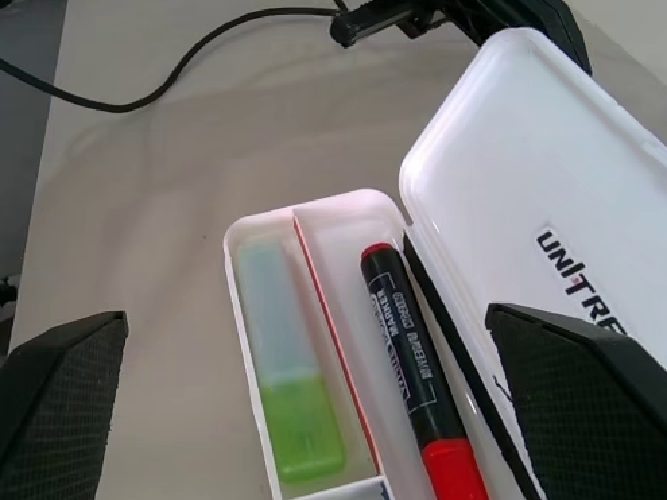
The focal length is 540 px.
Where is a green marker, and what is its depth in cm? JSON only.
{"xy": [307, 448], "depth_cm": 19.3}
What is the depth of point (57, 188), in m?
0.336
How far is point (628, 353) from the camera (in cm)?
7.1
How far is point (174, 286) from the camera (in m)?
0.273
